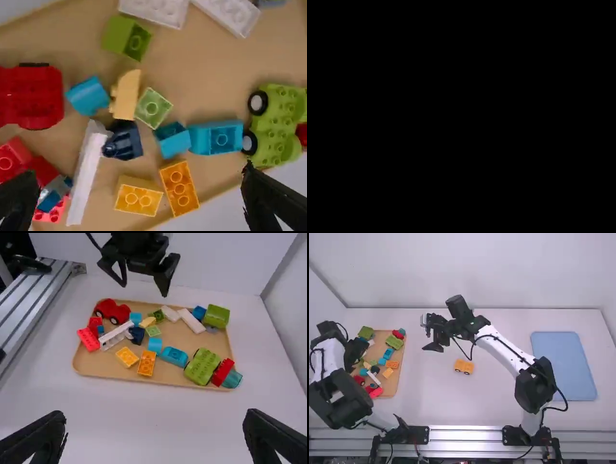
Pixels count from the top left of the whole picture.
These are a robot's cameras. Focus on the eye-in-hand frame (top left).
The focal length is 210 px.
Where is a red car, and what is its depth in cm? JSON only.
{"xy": [12, 97], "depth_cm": 18.4}
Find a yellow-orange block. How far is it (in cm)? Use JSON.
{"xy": [139, 196], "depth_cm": 22.8}
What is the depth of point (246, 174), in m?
0.091
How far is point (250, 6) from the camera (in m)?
0.214
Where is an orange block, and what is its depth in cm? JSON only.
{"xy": [179, 187], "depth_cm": 23.6}
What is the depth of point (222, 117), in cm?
24.7
